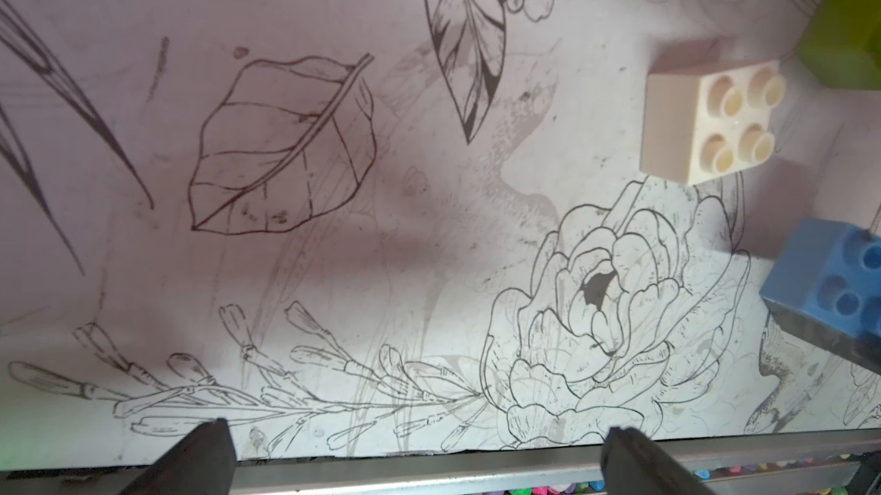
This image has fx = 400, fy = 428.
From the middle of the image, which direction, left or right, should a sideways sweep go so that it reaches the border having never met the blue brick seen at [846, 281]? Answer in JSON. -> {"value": "left"}
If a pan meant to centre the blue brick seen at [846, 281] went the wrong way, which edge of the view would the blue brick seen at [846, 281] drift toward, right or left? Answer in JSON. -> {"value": "right"}
